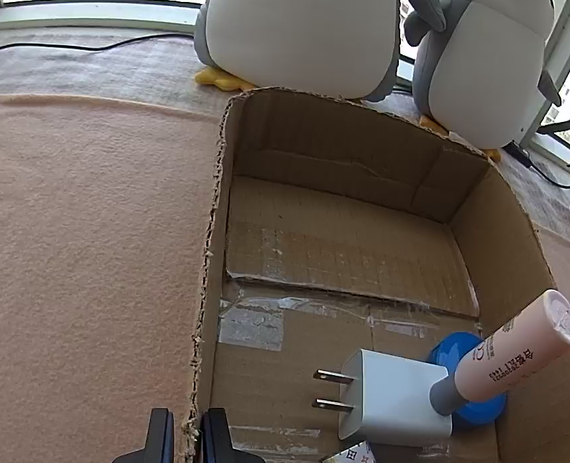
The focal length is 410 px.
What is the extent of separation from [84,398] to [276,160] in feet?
0.550

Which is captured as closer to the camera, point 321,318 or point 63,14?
point 321,318

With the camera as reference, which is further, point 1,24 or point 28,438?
point 1,24

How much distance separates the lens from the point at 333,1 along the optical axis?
0.941ft

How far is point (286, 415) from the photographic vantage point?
0.156 m

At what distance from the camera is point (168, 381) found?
15.6 centimetres

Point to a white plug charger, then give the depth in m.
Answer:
(389,398), 0.150 m

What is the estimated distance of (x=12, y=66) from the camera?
312 millimetres

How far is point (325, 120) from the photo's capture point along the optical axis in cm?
22.8

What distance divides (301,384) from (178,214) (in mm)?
113

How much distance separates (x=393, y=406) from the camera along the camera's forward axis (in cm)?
14.8

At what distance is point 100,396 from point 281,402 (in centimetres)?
7.5

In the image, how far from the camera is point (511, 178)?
38.8 cm

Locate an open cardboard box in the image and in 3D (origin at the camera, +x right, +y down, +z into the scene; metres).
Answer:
(523, 272), at (0.134, 0.015, 0.201)

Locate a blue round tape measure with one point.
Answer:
(463,352)

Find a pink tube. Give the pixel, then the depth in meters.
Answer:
(516, 348), 0.117 meters

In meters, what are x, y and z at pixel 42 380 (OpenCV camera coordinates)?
(-0.099, 0.059, 0.139)

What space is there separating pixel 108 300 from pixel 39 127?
162mm

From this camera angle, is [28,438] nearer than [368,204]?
Yes

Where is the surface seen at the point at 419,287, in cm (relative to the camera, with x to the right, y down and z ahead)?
(7.8, 2.9, 22.5)

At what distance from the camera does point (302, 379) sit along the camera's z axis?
0.555 ft
